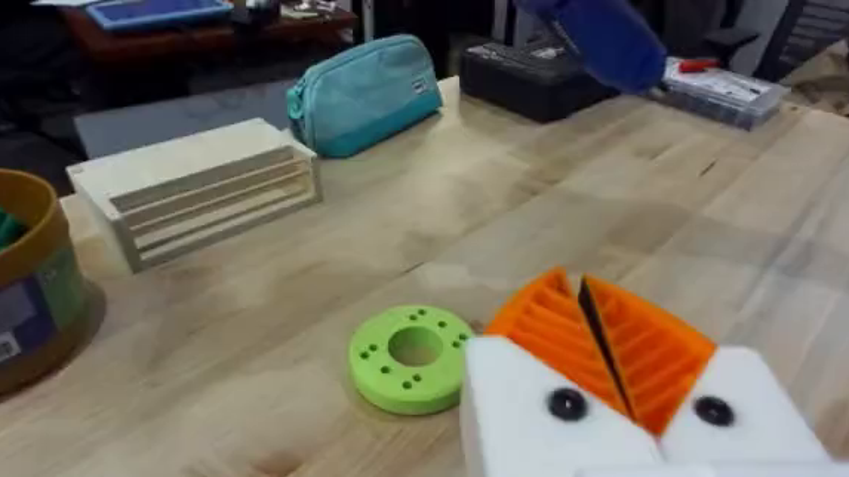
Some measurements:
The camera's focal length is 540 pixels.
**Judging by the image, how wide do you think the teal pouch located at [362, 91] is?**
10.6 centimeters

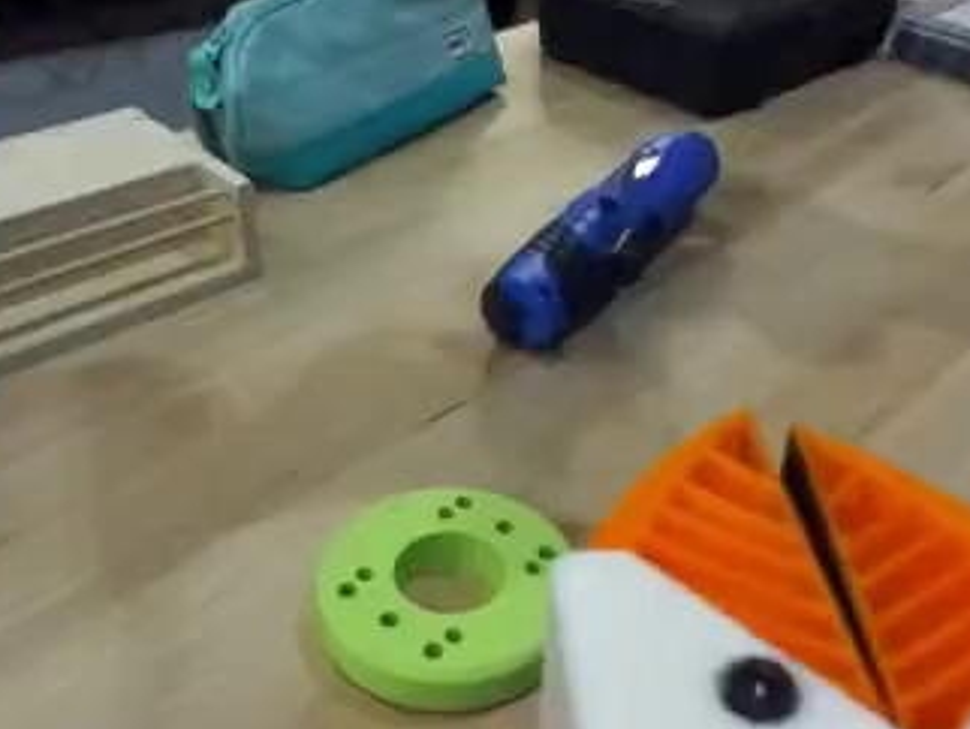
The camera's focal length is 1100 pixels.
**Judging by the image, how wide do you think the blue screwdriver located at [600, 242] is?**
5.0 centimeters

